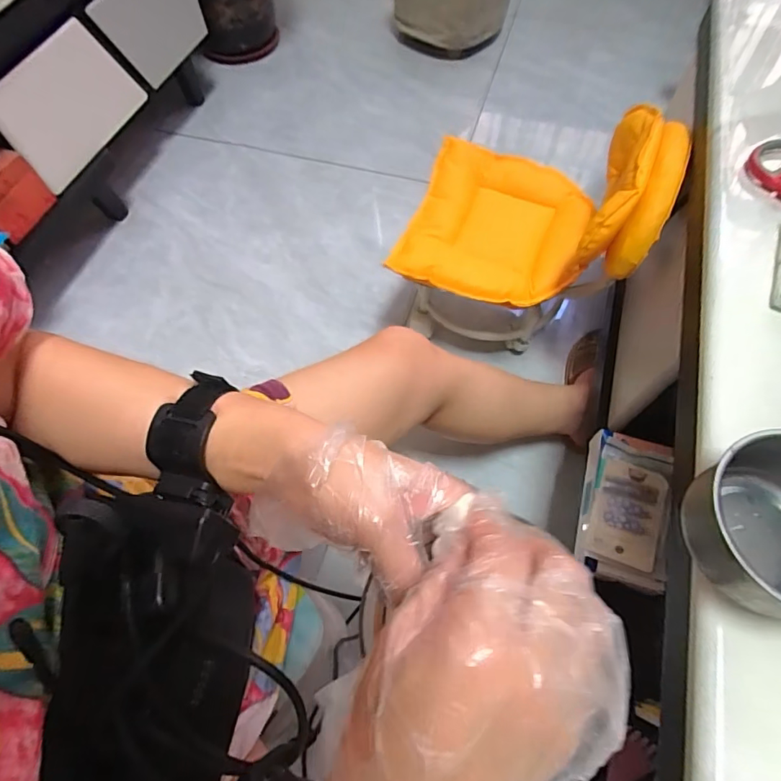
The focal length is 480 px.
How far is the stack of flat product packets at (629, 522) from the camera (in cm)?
58.2
